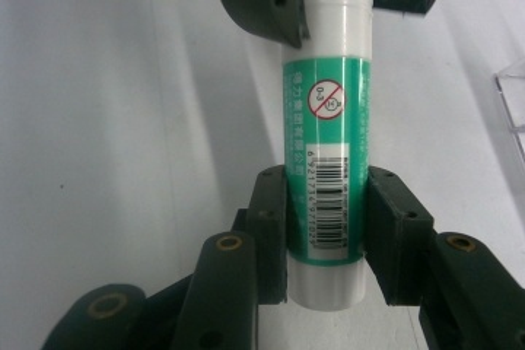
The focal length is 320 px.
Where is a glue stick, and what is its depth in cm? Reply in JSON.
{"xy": [325, 67], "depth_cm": 7.2}
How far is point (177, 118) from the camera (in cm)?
12.9
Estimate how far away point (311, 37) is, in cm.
7.2
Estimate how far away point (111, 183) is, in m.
0.114
